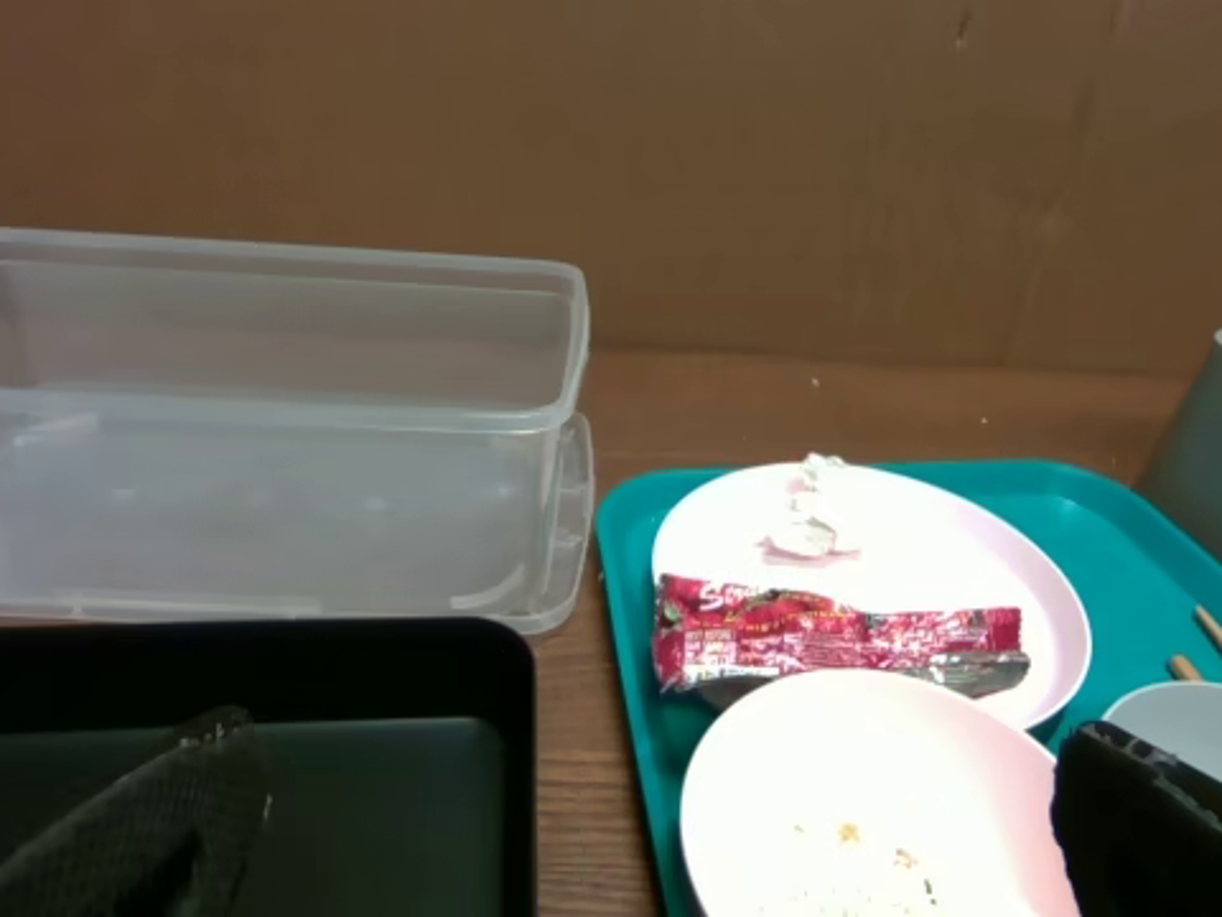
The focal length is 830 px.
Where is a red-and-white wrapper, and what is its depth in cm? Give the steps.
Position in the image: (739, 632)
Opposite edges: (655, 633), (1019, 639)
Span in the image = √((1019 − 655)² + (639 − 633)²) = 364 px
Actual span ≈ 13.2 cm
Distance = focal length × actual span / span in the image = 830 × 13.2 / 364 = 30.1 cm
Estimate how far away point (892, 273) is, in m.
0.598
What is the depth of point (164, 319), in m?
0.442
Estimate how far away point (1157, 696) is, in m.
0.276
